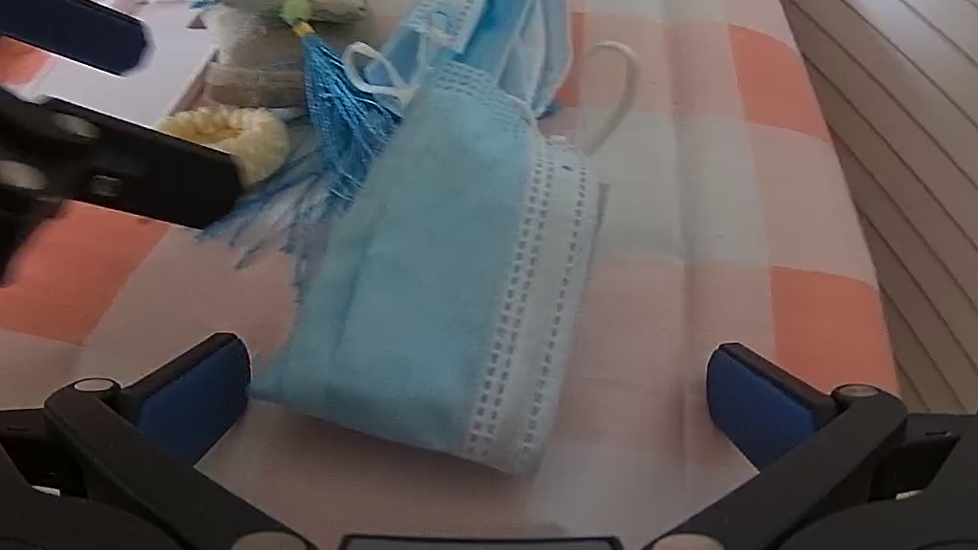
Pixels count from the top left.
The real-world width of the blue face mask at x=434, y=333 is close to five centimetres.
